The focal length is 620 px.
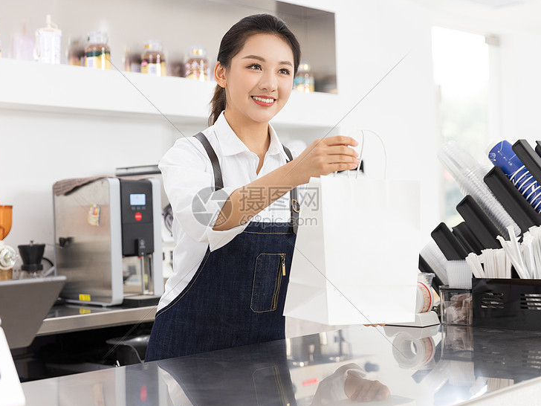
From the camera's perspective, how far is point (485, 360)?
43.3 inches

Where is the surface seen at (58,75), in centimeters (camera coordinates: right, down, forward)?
(-85, -51, 246)

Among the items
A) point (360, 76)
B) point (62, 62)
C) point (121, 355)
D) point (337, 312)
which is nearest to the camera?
point (337, 312)

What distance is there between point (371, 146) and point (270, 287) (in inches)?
84.9

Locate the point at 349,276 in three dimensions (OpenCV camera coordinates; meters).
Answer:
(0.14, 0.13, 1.14)

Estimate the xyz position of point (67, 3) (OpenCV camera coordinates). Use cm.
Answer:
(-90, -88, 274)

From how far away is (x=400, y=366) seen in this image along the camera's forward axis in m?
1.08

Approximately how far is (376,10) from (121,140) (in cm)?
162

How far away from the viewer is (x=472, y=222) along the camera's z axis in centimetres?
155

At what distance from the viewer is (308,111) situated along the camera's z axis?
10.4ft

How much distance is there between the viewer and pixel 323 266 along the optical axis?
1116 mm

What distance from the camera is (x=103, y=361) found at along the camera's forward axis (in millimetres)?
2463

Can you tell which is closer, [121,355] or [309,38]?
[121,355]

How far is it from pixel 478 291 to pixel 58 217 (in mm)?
1819

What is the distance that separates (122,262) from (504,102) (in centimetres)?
352

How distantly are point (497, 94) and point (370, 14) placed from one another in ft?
6.09

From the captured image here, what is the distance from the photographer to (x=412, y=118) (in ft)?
12.2

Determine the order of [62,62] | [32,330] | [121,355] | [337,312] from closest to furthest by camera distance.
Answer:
1. [32,330]
2. [337,312]
3. [121,355]
4. [62,62]

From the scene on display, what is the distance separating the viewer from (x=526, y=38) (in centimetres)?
470

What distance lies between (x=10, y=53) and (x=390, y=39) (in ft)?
6.81

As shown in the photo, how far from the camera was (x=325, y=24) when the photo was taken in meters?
3.33

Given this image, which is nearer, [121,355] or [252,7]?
[121,355]
